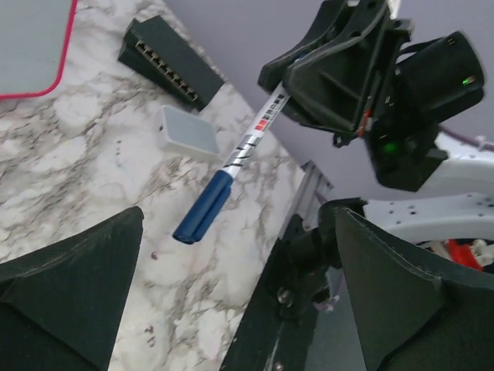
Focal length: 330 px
Input: Is the gripper pointing at the marker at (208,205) tightly enough, meaning within 3 cm? (Y/N)
Output: Y
Input: How far forward, along the gripper's axis, is the marker from the tips of the jaws? I need it in centimetres. Digits only.
Output: 1.0
